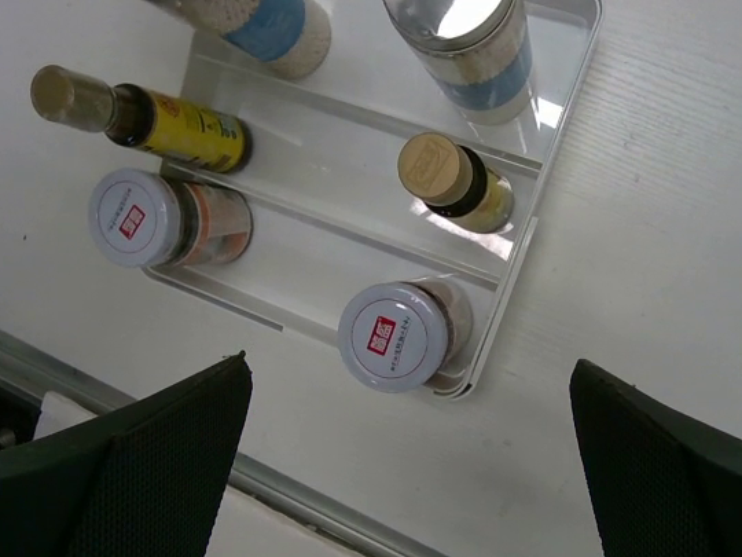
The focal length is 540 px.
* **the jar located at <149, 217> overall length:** 11 cm
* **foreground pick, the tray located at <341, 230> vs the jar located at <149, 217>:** The jar
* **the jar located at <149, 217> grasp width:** 6 cm
